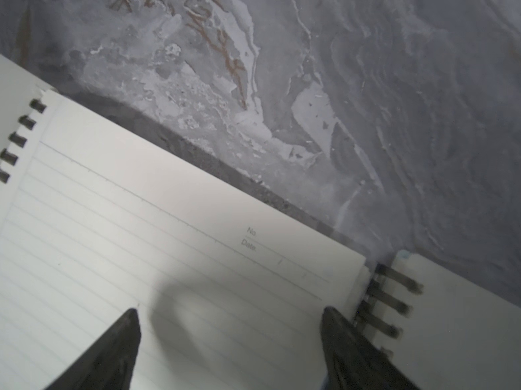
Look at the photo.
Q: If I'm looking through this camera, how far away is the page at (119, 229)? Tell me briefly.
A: Somewhere near 112 mm.
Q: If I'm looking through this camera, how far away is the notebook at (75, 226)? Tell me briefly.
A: Somewhere near 114 mm.
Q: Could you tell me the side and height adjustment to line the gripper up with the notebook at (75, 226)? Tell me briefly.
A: Go 81 mm left and 24 mm up.
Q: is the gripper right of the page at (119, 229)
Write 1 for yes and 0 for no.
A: 1
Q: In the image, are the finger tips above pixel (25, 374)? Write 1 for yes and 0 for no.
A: 1.
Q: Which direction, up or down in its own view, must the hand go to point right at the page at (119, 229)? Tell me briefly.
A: Needs to go up.
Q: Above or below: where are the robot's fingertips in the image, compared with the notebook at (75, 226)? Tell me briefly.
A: The robot's fingertips appear below the notebook at (75, 226) in the image.
